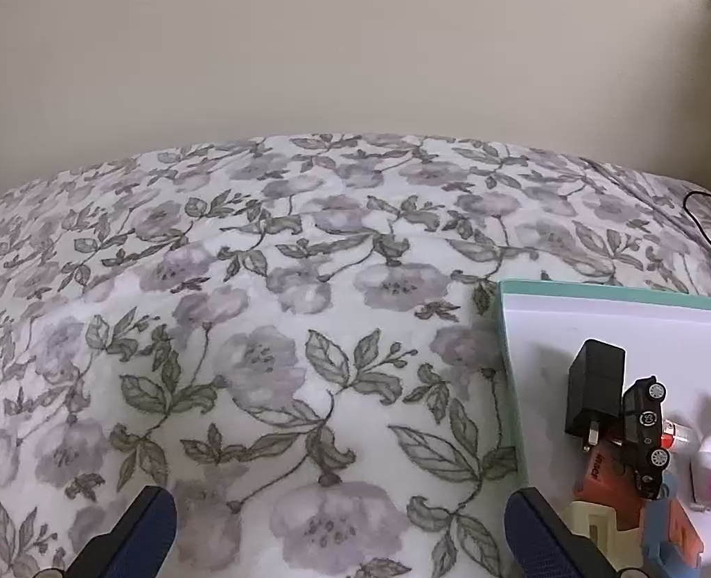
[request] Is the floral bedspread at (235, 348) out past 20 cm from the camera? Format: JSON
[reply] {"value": true}
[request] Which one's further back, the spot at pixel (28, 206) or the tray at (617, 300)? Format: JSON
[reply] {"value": "spot at pixel (28, 206)"}
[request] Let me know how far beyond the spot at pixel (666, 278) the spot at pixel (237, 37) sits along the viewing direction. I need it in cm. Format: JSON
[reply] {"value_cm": 15.2}
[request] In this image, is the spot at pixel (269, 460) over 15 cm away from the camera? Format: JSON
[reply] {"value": true}
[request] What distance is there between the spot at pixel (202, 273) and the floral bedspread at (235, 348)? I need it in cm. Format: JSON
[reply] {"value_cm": 9.8}
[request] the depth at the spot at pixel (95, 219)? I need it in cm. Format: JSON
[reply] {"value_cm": 47.3}
